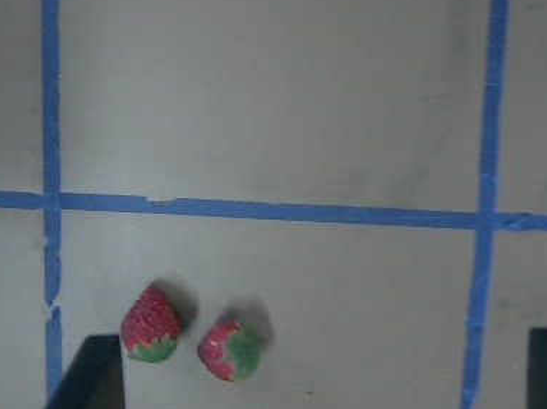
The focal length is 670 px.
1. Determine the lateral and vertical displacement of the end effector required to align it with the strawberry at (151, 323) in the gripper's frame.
left by 7.9 centimeters; down by 8.0 centimeters
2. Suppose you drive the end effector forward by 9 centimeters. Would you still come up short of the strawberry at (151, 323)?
yes
